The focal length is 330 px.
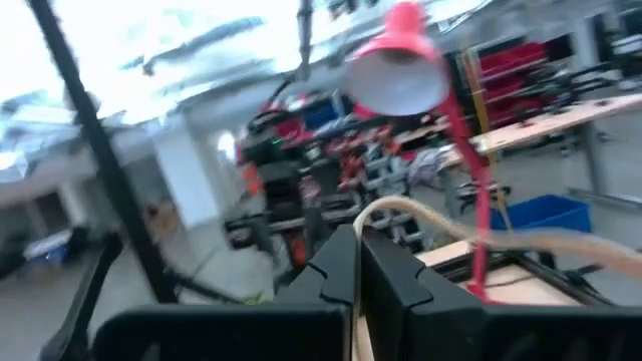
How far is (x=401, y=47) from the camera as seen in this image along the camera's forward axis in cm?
40.1

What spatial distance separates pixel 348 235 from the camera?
9.7cm

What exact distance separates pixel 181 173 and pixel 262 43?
2.47m

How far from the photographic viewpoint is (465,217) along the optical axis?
293.5cm

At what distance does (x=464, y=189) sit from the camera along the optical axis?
3304 millimetres

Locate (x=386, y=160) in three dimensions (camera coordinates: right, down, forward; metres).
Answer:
(0.429, -0.141, 2.180)

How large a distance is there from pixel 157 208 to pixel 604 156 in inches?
234.29

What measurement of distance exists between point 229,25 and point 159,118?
6.014 feet

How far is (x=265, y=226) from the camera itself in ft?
1.49

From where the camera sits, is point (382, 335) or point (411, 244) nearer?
point (382, 335)

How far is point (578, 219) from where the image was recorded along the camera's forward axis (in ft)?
6.78

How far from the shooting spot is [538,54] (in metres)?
4.03

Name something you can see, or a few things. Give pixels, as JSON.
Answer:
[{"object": "thin tan-red rubber band", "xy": [421, 213]}]

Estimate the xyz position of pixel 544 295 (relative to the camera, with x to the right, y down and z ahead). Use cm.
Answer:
(38.6, 19.7, 56.1)

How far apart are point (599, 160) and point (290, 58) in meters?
4.10

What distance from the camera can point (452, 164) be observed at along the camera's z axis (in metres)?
2.26

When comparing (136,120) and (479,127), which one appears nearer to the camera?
(479,127)

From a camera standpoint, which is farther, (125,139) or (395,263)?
(125,139)
